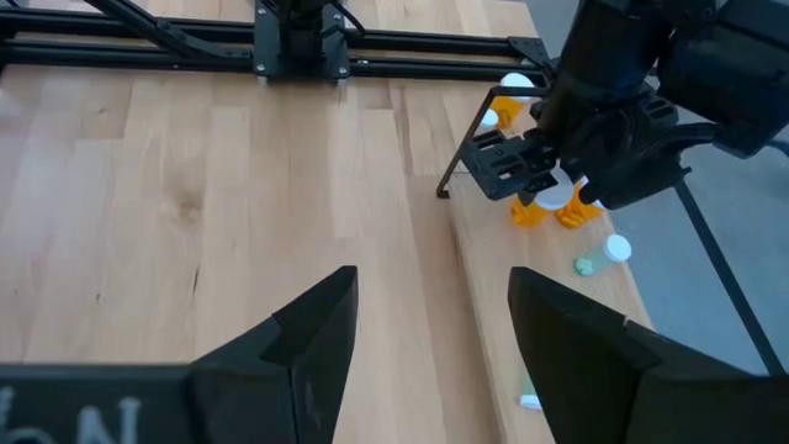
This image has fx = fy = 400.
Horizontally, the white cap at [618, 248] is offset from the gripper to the right.
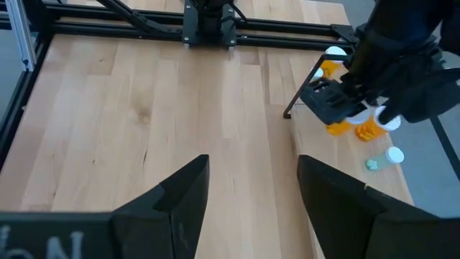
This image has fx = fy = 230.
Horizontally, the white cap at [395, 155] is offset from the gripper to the right.
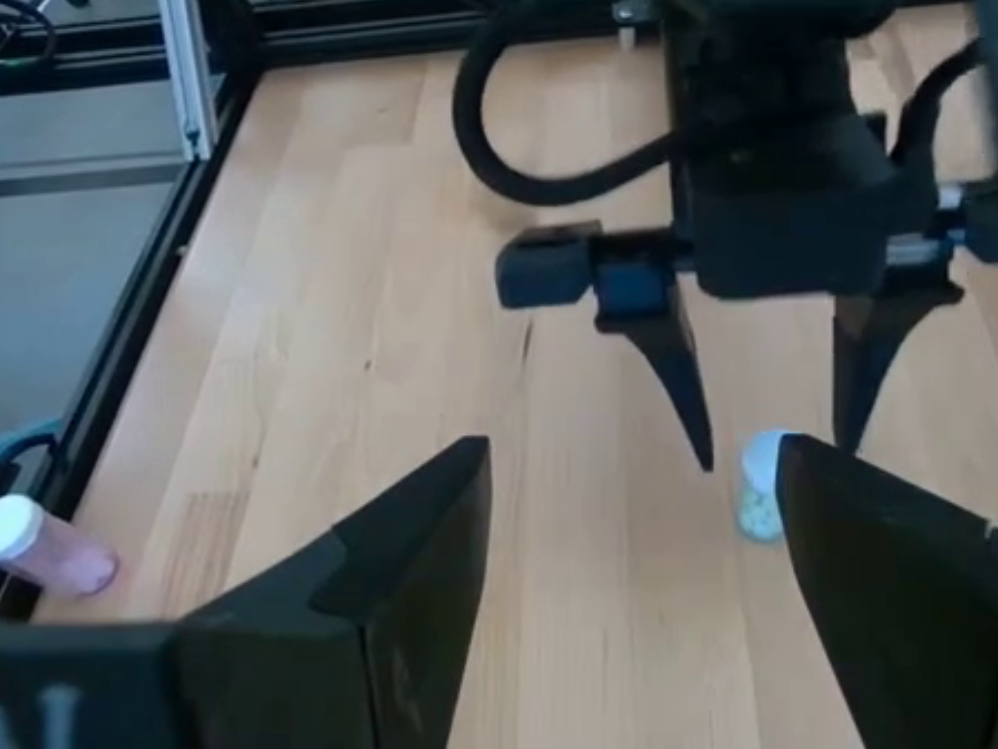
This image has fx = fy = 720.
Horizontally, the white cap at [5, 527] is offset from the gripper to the left.
